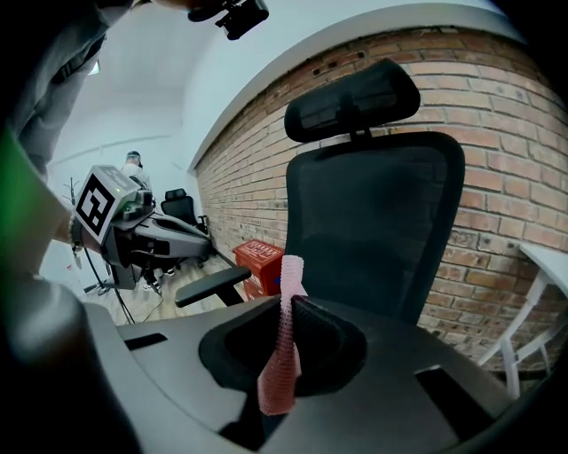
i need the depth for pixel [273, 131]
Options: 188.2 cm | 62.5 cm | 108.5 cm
62.5 cm

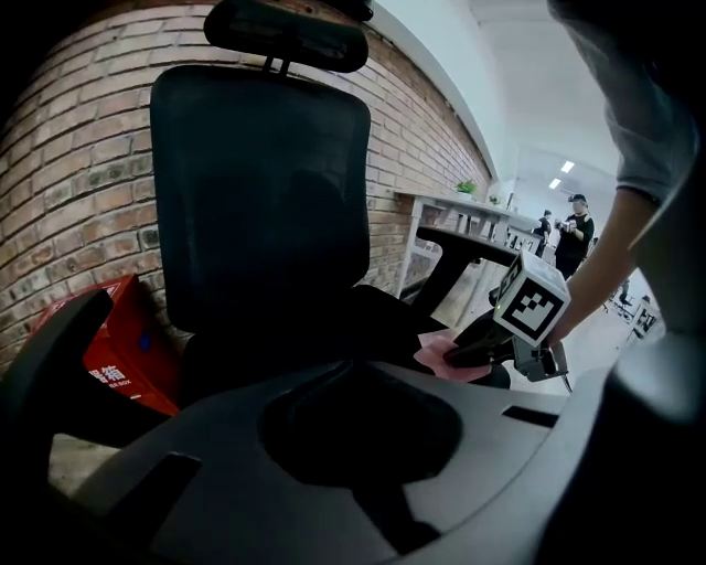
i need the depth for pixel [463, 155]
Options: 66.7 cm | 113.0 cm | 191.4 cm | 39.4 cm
113.0 cm

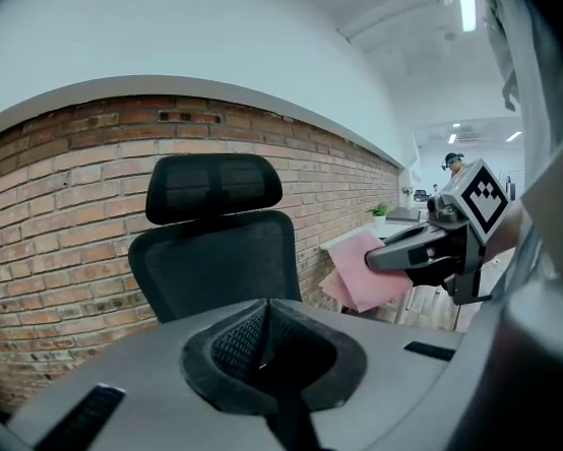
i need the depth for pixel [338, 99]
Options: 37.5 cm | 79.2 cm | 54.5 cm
79.2 cm

